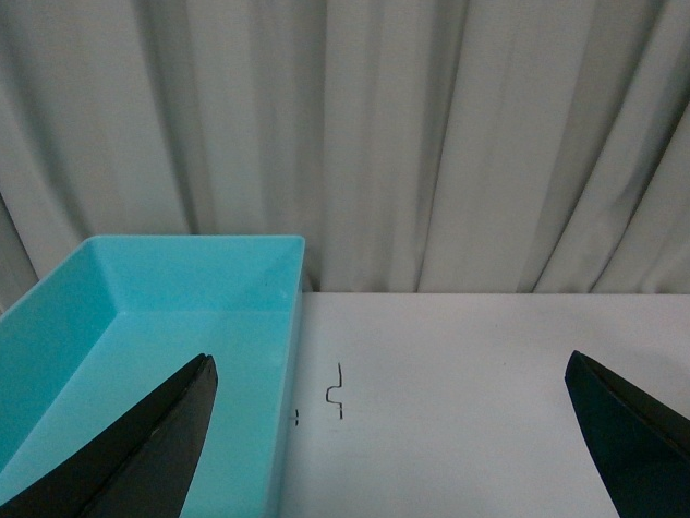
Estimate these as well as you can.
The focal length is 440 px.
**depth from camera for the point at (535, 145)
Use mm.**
445 millimetres.

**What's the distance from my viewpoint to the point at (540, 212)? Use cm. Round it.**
49 centimetres.

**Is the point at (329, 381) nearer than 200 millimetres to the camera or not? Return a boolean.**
False

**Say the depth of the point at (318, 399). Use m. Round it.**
0.41 metres.

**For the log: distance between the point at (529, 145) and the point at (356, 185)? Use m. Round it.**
0.18 metres.

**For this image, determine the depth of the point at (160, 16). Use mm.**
397 millimetres.

